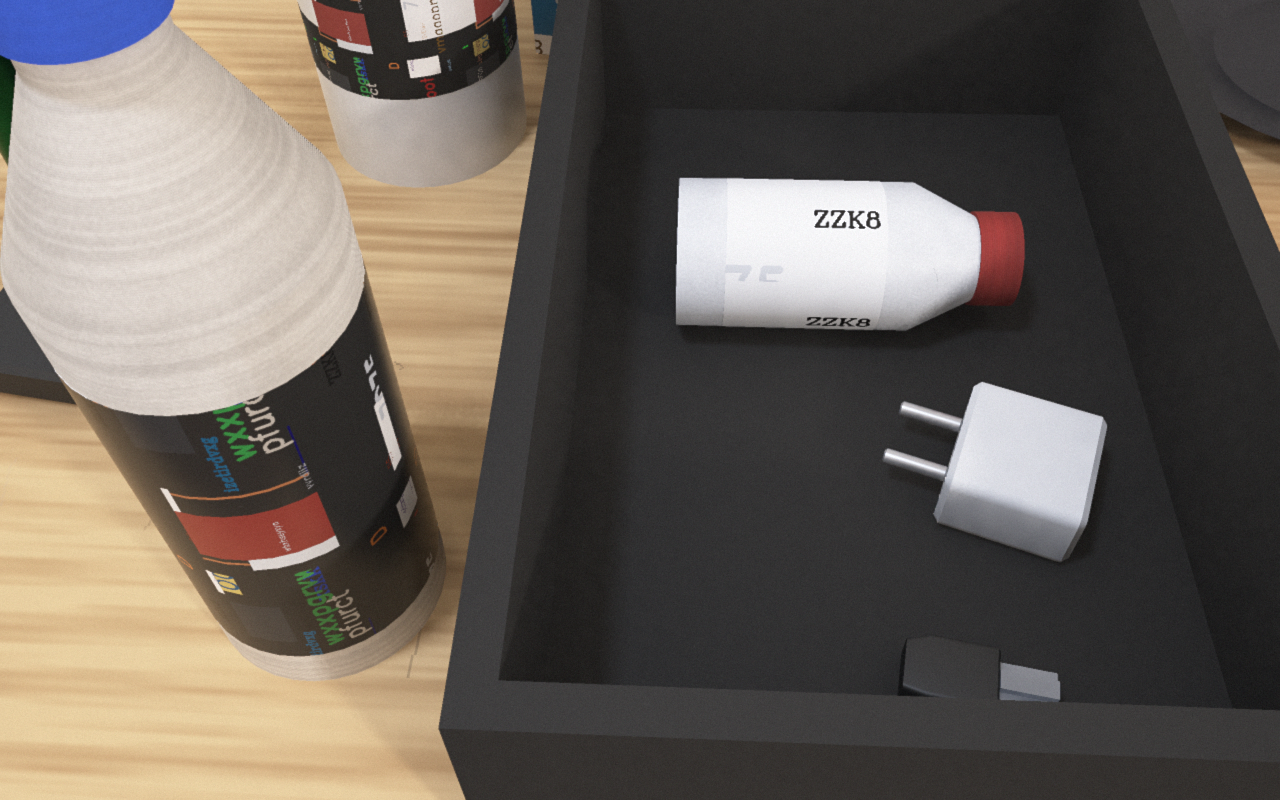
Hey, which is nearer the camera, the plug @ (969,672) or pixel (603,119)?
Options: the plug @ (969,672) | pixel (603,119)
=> the plug @ (969,672)
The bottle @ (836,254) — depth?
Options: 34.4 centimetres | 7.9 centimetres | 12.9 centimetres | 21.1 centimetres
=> 34.4 centimetres
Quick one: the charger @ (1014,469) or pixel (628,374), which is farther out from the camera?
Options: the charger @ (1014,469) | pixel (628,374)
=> pixel (628,374)
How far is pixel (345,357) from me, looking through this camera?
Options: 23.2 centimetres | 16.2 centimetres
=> 23.2 centimetres
